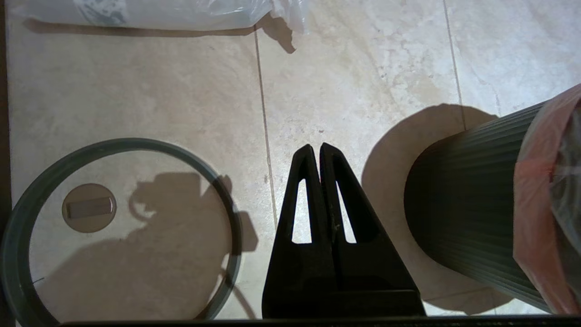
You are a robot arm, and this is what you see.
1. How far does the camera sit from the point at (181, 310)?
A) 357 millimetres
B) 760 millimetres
A
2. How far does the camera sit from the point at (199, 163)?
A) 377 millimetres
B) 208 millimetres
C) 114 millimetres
A
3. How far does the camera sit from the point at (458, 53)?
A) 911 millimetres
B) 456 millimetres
B
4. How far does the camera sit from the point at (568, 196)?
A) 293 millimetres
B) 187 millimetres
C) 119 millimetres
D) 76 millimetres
B
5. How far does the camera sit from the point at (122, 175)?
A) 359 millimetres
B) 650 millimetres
A
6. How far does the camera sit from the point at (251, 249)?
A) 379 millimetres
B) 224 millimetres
A
